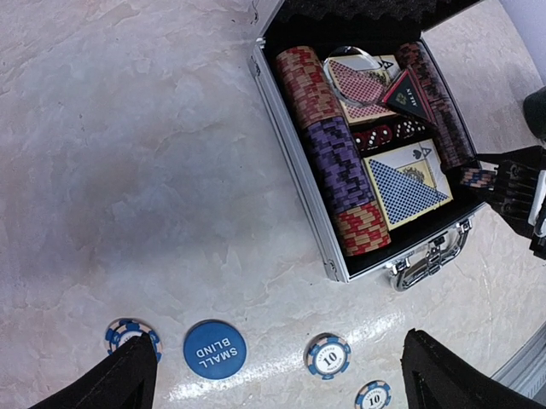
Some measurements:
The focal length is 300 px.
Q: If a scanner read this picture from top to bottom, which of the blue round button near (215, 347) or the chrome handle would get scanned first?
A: The chrome handle
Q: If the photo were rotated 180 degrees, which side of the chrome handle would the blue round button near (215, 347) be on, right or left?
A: Right
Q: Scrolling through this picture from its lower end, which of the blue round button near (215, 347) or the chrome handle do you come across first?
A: The blue round button
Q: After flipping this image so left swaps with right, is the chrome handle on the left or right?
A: Left
